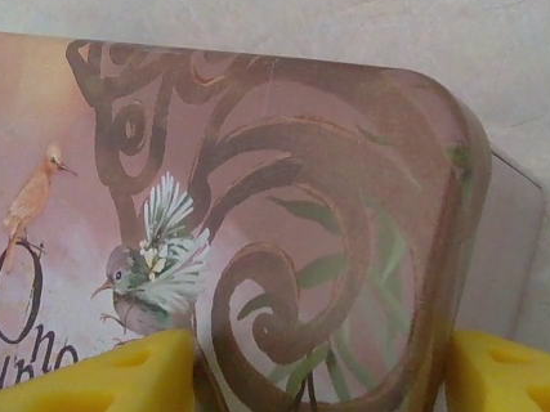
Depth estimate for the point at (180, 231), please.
0.105 m
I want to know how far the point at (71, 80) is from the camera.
0.135 m
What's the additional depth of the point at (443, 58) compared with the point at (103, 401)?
0.084 m
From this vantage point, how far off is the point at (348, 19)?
0.183 m
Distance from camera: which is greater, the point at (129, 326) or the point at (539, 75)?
The point at (539, 75)
